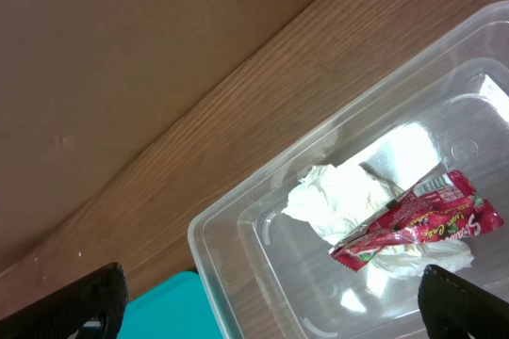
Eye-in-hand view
Straight-line range from the fingertips to the red wrapper: 0.204 m.
